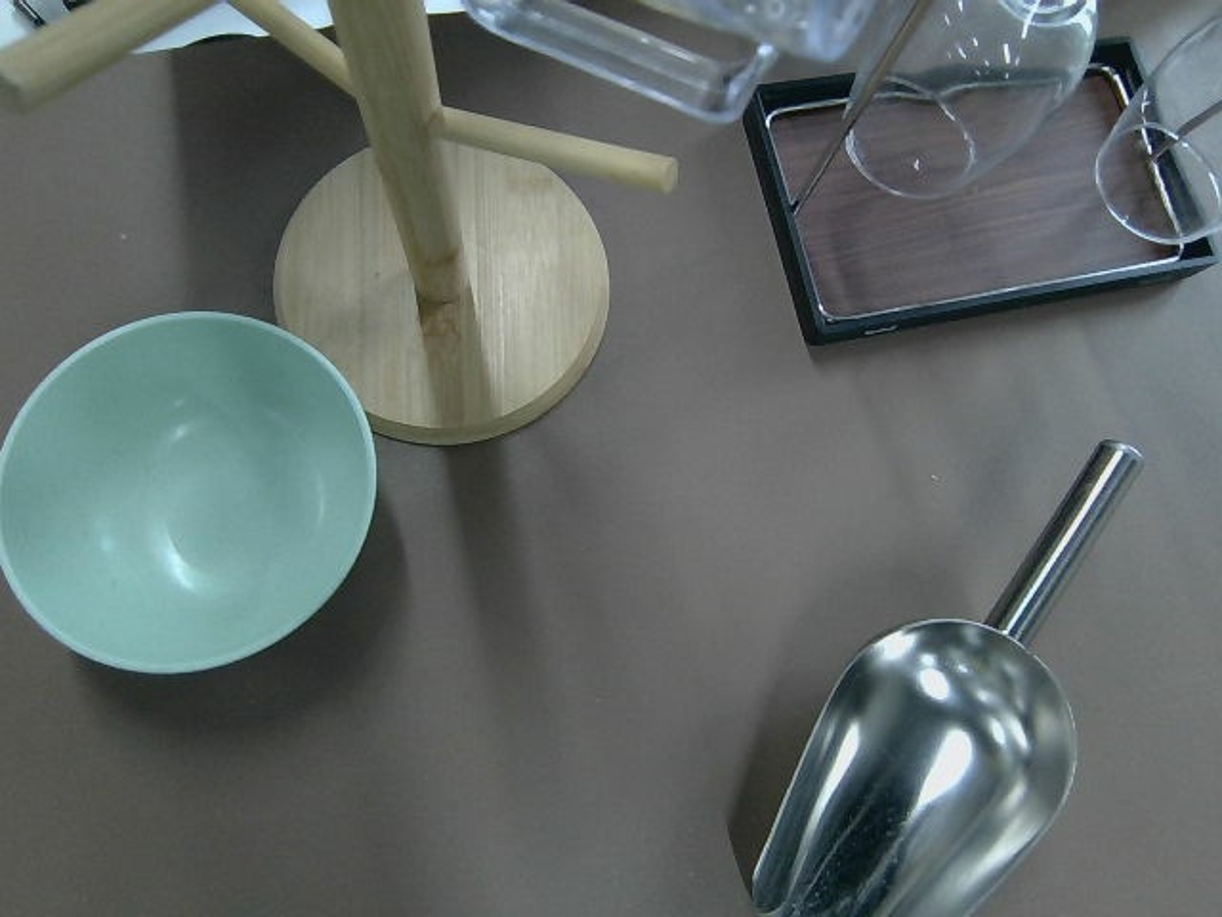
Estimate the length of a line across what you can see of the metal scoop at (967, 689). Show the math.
True size ≈ 8.4 cm
Endpoints: (866, 646), (1075, 736)
Apparent size = sqrt((1075 - 866)^2 + (736 - 646)^2) = 228 px
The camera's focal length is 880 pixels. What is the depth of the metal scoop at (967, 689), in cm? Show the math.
Distance = focal length * true size / apparent size = 880 * 8.4 / 228 = 32.4 cm
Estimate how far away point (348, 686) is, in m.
0.360
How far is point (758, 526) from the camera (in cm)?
39.1
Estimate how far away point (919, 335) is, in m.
0.421
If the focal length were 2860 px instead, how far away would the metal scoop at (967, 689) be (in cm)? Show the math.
Distance = focal length * true size / apparent size = 2860 * 8.4 / 228 = 105.4 cm
